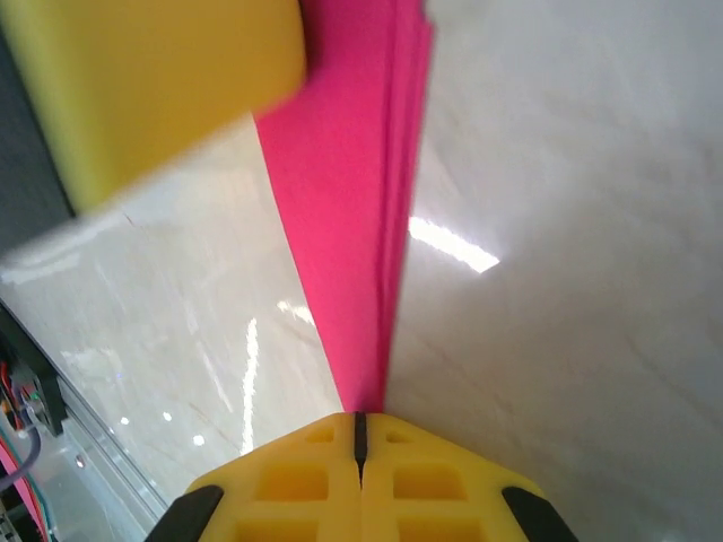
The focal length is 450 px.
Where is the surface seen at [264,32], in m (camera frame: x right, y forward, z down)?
(-0.013, 0.060, -0.033)

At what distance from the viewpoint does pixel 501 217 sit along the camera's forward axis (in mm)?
61

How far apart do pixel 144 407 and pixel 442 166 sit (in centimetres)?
18.0

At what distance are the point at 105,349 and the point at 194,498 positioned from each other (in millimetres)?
164

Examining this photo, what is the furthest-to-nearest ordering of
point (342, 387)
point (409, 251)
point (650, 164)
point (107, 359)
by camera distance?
point (107, 359) > point (342, 387) > point (409, 251) > point (650, 164)

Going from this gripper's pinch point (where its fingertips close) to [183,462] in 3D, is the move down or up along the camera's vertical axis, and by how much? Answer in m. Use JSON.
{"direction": "down", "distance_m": 0.044}

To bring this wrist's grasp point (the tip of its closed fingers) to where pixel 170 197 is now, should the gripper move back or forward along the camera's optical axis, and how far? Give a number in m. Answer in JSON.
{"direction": "forward", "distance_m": 0.023}

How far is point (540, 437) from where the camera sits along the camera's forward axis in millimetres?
69

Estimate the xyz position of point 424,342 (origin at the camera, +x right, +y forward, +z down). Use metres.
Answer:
(0.012, 0.078, 0.012)

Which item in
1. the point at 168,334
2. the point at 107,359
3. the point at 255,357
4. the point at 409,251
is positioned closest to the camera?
the point at 409,251

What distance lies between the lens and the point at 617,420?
61 millimetres

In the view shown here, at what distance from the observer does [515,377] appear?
2.69 inches

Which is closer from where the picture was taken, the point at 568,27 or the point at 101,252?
the point at 568,27

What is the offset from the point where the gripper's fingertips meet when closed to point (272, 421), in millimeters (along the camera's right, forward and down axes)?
(-24, 30, 6)

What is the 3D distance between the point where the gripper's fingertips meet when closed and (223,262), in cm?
5.4

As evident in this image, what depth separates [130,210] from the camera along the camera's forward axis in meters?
0.13

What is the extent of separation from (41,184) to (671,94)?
6.7 cm

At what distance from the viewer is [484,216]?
0.06 metres

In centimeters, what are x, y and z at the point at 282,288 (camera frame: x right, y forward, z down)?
(-1.6, 9.8, 0.4)

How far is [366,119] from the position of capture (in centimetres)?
6.8

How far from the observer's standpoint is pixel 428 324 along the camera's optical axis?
7.6 centimetres

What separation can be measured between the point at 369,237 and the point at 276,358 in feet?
0.16

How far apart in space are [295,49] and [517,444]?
71 mm

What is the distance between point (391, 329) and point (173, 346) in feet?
0.32

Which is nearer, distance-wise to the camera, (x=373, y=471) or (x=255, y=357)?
(x=373, y=471)

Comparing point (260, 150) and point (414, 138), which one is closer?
point (414, 138)

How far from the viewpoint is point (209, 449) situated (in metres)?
0.16
